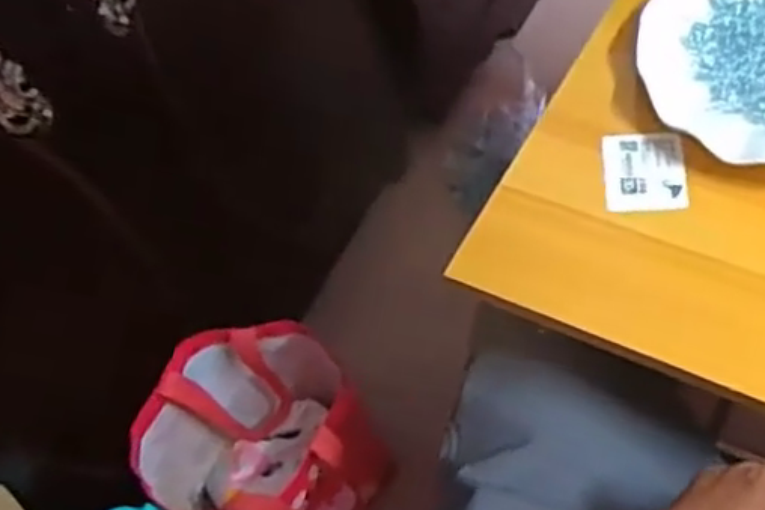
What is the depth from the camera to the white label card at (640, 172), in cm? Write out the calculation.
Opposite edges: (602, 173), (686, 173)
Physical span across the line of sight ≈ 5.3 cm
Apparent span = 686 - 602 = 84 px
Focal length ≈ 900 px
Distance from the camera = focal length · physical span / apparent span = 900 · 5.3 / 84 = 56.8 cm
